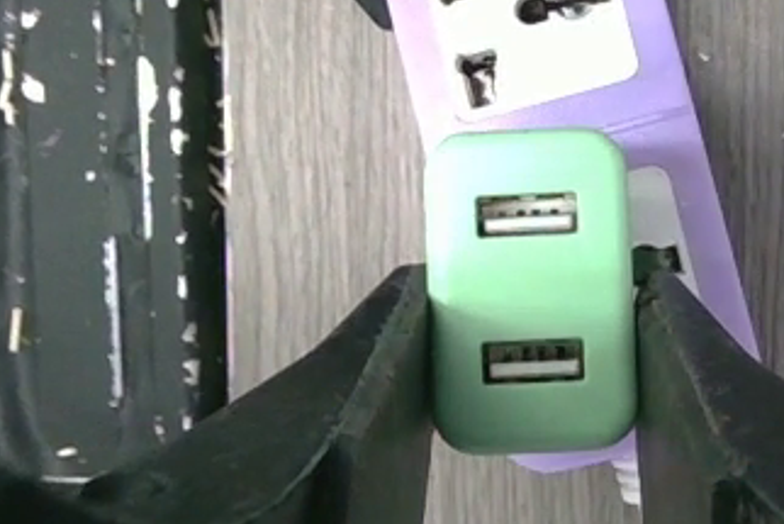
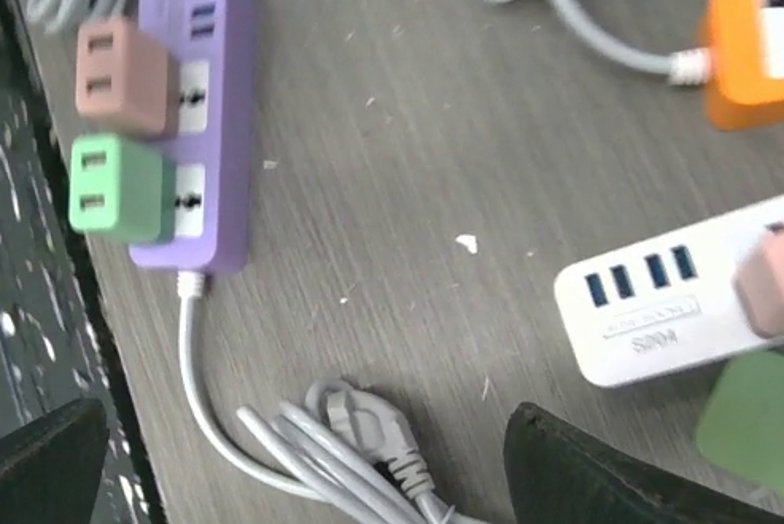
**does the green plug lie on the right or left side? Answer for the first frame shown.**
Right.

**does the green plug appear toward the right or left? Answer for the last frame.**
Left.

